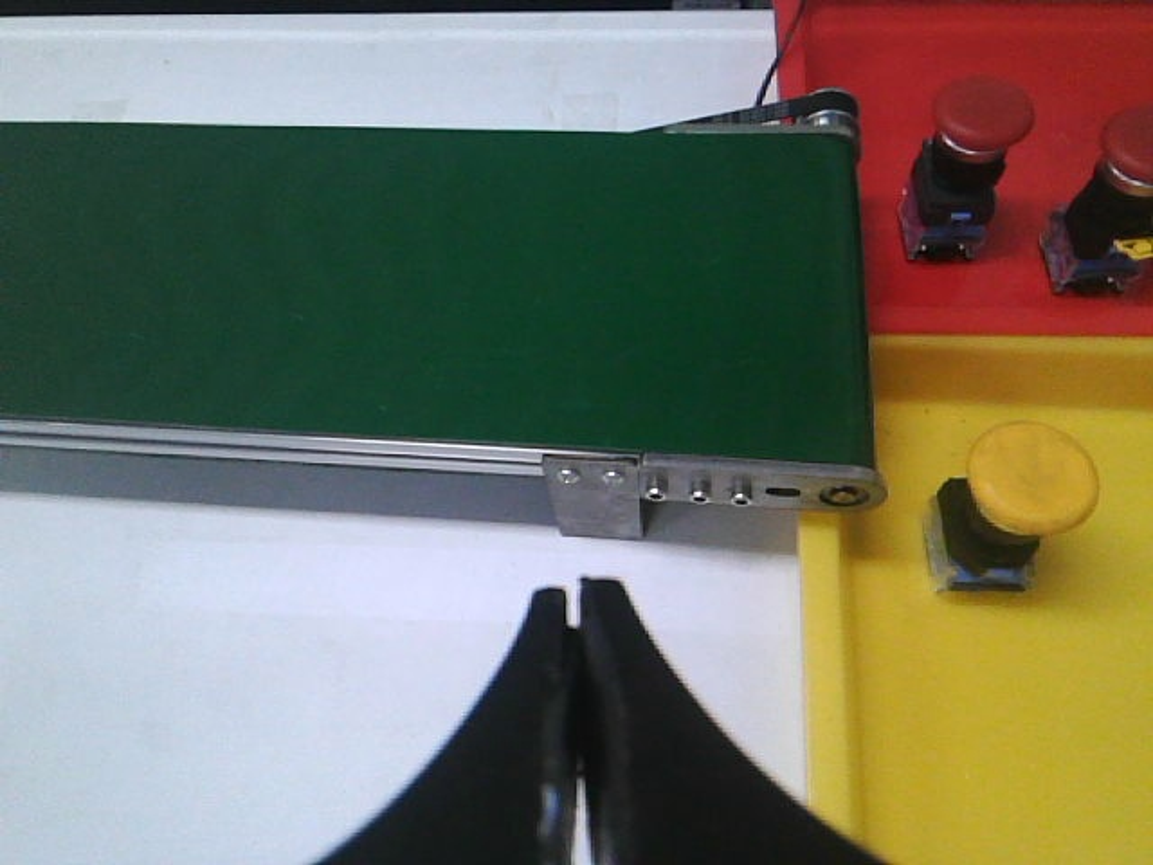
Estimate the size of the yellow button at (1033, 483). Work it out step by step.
Physical span ≈ 3.7 cm
Endpoints: (1033, 422), (1033, 534)
Span in the image = 534 - 422 = 112 px
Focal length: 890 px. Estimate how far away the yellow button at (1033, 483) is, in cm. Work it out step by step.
Distance from the camera = focal length × physical span / span in the image = 890 × 3.7 / 112 = 29.4 cm
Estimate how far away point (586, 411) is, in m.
0.309
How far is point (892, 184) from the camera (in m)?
0.437
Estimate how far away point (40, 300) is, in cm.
35.3
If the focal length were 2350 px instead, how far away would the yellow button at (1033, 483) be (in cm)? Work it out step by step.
Distance from the camera = focal length × physical span / span in the image = 2350 × 3.7 / 112 = 77.6 cm
